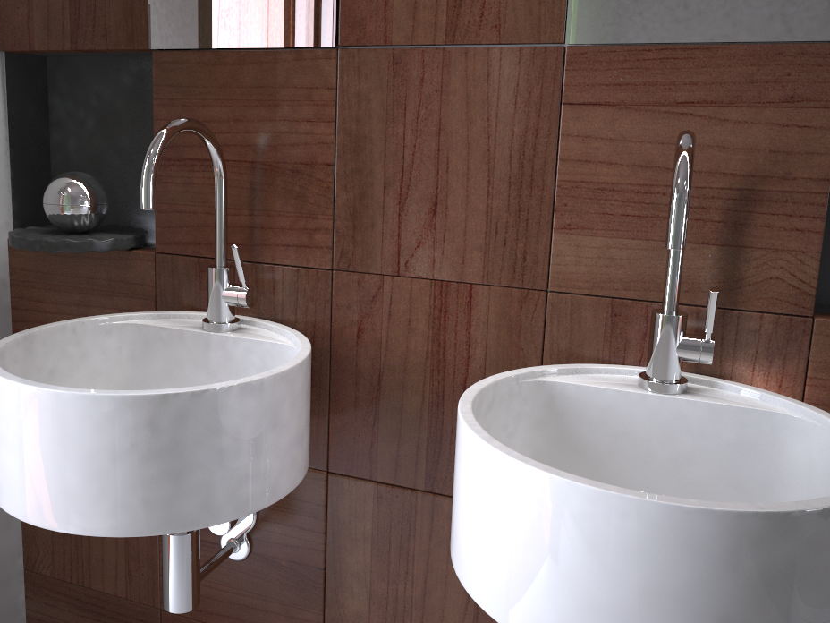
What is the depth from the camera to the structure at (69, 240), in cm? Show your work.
Edges: (8, 238), (146, 238)
Physical size across the line of sight ~ 23.3 cm
Apparent size = 146 - 8 = 138 px
Focal length ~ 790 px
Distance = focal length * physical size / apparent size = 790 * 23.3 / 138 = 133.4 cm
